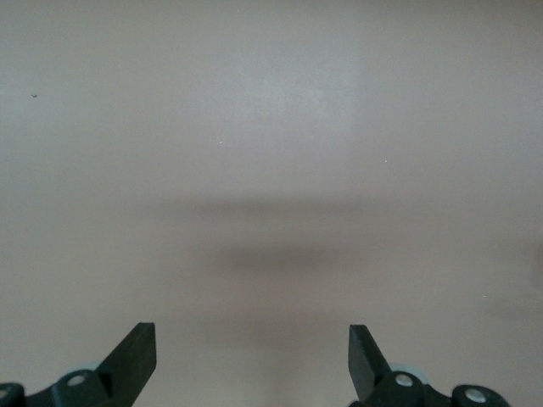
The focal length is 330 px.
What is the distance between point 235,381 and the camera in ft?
2.074

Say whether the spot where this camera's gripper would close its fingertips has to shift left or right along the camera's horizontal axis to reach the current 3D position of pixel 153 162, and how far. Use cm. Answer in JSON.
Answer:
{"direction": "left", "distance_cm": 19.3}

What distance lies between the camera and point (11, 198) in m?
0.572

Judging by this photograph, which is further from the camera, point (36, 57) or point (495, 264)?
point (495, 264)

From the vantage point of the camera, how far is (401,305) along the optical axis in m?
0.593

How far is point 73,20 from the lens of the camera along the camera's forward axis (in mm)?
513

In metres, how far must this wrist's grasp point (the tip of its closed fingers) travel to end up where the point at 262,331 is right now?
0.477

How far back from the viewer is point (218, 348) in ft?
2.031

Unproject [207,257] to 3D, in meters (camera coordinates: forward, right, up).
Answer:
(0.584, -0.118, -0.089)

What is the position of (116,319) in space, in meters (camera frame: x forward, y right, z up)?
(0.612, -0.295, -0.210)

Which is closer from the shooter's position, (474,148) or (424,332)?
(474,148)

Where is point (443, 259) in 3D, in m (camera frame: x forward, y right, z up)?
(0.575, 0.297, -0.093)

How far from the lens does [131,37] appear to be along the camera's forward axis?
0.516m

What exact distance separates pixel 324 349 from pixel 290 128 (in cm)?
40.9

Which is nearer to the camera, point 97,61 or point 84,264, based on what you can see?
point 97,61

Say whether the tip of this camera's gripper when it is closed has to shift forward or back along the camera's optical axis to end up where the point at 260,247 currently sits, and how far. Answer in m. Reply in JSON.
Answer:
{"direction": "forward", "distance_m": 0.414}

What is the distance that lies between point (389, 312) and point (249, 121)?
1.377 feet

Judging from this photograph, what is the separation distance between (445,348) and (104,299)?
25.23 inches

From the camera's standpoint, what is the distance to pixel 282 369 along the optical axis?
0.624m

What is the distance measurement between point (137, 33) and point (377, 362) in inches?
22.69

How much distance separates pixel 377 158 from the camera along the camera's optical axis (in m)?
0.544

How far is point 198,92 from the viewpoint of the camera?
53.0cm

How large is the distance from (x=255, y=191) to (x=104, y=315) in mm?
372

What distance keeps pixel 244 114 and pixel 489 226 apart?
1.501ft

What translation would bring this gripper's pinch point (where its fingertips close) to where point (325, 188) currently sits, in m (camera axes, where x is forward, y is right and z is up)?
(0.391, 0.097, 0.094)
